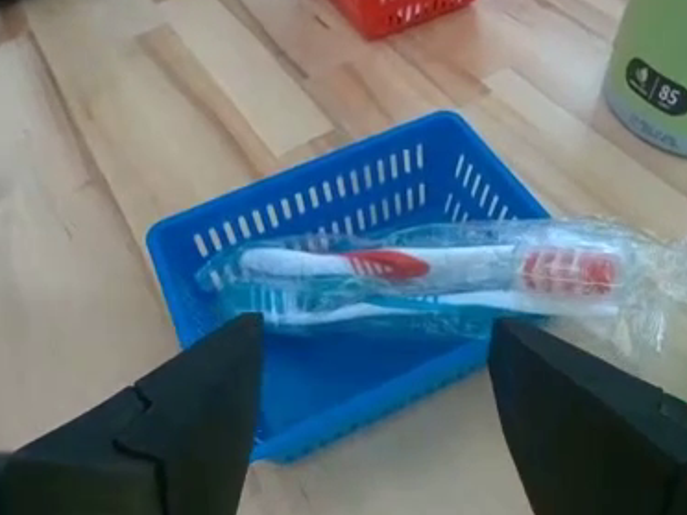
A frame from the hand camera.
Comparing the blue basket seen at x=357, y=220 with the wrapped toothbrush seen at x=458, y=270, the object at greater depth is the blue basket.
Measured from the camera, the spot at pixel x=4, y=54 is 0.44 m away.
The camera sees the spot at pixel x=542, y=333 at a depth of 0.10 m.
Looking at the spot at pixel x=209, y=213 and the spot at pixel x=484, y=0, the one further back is the spot at pixel x=484, y=0.
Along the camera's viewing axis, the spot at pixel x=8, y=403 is 0.28 m out.
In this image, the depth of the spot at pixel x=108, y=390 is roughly 0.28 m.
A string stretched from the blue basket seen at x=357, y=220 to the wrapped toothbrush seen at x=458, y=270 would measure 0.10 m.
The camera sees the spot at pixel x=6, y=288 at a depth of 0.31 m.
